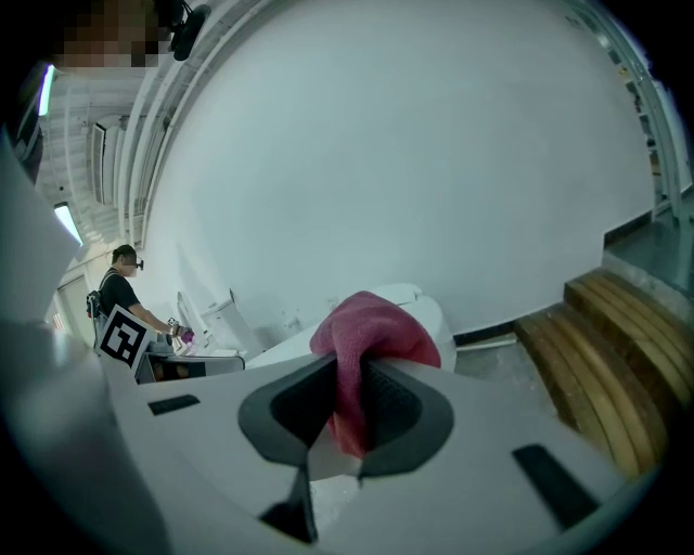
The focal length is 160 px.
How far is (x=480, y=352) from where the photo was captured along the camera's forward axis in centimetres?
63.9

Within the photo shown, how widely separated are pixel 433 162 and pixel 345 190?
37.7cm

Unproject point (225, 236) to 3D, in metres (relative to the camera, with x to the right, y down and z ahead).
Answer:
(-0.897, -0.278, 1.012)

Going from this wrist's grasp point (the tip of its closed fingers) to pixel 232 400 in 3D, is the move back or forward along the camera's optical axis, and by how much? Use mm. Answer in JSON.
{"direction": "back", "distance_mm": 64}

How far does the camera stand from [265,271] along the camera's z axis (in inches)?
38.96

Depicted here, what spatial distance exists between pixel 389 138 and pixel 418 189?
0.238 m

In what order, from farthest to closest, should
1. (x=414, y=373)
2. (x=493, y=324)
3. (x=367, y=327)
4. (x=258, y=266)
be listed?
1. (x=258, y=266)
2. (x=493, y=324)
3. (x=367, y=327)
4. (x=414, y=373)

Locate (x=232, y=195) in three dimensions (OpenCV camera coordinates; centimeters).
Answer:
(-74.4, -51.0, 86.3)

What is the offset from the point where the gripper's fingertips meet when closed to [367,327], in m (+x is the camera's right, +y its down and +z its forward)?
(0.020, -0.016, 0.003)

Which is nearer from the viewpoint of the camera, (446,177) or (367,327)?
(367,327)

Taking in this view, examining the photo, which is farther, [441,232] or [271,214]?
[271,214]

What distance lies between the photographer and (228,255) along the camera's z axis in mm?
1065

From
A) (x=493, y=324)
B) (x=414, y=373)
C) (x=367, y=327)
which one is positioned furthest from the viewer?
(x=493, y=324)

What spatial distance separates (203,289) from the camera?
1406 millimetres

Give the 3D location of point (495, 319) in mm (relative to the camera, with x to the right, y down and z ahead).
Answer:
(738, 223, 646)

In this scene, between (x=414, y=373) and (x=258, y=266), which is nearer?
(x=414, y=373)

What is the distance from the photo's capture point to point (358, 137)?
56.2cm

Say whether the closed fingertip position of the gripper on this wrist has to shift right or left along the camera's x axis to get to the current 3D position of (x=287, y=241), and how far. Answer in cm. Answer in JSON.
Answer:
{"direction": "left", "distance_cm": 32.2}

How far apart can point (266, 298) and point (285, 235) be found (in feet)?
1.672

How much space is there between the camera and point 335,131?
1.889 feet

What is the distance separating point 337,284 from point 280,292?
420mm

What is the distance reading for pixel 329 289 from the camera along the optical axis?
879mm

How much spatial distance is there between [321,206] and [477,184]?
2.199 ft

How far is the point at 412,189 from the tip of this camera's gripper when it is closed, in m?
0.671

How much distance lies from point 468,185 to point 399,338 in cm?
70.6

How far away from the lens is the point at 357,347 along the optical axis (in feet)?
0.325

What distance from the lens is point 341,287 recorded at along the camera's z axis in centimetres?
85.1
